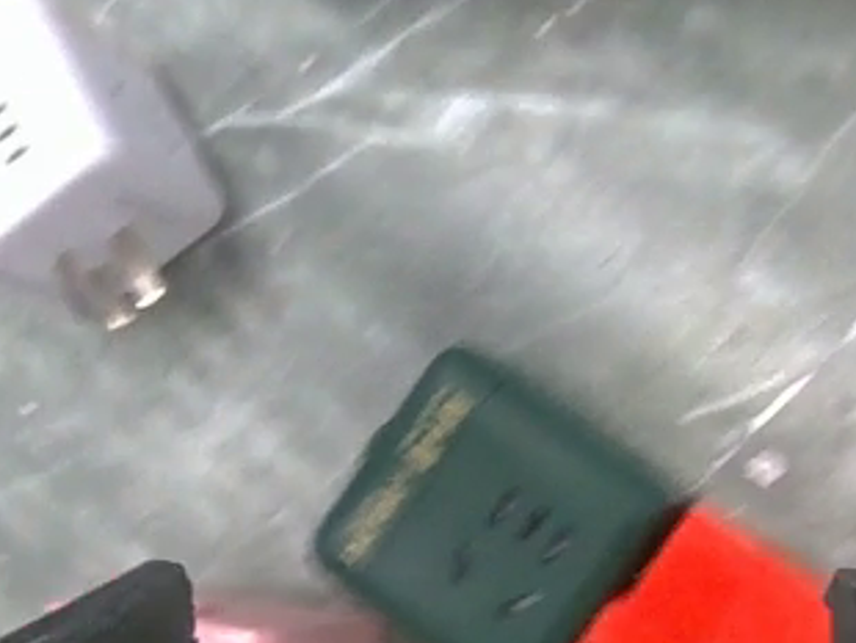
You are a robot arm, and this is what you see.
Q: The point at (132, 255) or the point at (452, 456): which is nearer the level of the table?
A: the point at (132, 255)
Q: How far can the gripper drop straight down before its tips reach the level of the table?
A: 0.140 metres
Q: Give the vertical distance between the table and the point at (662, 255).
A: 0.000 metres
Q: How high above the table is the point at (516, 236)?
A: 0.000 metres
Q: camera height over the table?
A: 0.282 metres
